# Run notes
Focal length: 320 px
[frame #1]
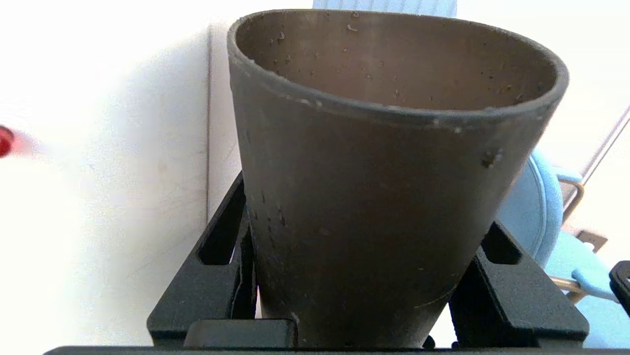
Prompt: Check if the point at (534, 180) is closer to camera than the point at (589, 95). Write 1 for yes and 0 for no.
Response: 1

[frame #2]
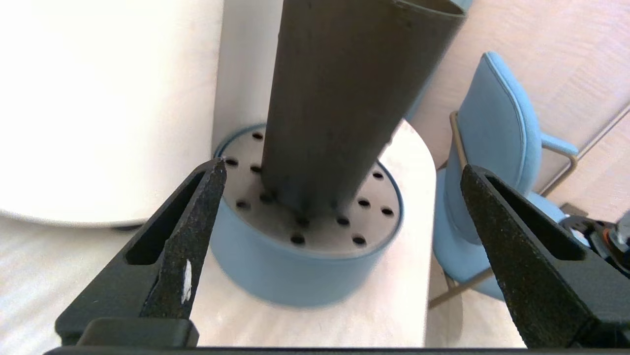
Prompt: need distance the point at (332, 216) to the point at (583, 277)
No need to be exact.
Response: about 134 mm

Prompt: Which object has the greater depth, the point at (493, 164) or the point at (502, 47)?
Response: the point at (502, 47)

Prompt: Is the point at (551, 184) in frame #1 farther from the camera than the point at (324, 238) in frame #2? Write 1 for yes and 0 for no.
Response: 1

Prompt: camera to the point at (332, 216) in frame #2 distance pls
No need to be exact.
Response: about 196 mm

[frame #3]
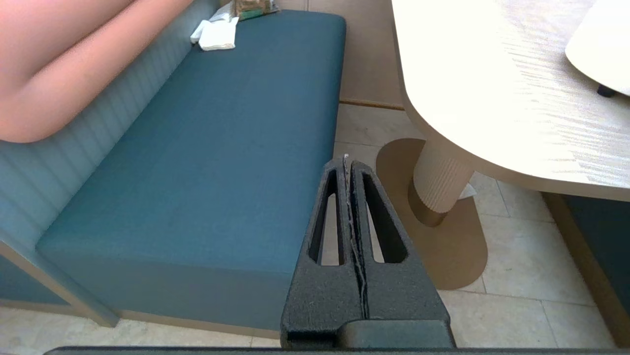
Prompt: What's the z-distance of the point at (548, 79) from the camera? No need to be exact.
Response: about 483 mm

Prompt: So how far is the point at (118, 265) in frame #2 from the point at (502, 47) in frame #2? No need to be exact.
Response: about 1201 mm

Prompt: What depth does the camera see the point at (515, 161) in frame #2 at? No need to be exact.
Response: about 587 mm

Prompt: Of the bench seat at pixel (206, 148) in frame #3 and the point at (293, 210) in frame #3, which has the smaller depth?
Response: the point at (293, 210) in frame #3

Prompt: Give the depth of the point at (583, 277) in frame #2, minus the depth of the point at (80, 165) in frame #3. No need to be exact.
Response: -548 mm

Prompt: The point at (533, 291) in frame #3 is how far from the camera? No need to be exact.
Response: about 949 mm

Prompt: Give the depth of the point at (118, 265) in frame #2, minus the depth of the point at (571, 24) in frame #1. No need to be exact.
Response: -833 mm

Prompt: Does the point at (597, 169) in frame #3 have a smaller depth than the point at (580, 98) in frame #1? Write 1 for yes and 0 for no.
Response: 1

